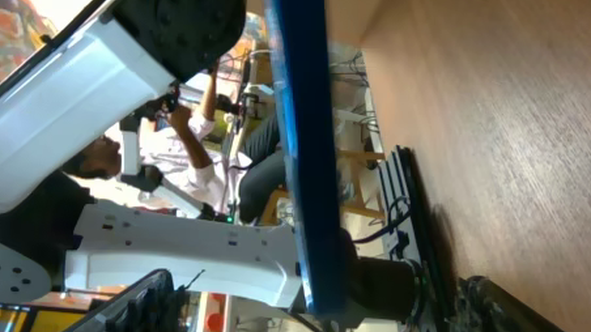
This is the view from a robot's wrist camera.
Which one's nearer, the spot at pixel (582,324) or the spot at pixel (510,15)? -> spot at pixel (582,324)
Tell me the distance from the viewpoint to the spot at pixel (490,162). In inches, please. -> 16.5
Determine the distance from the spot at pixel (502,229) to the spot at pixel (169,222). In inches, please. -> 12.0
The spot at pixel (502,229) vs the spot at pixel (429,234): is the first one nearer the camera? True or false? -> True.
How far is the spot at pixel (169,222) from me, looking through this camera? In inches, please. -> 15.3
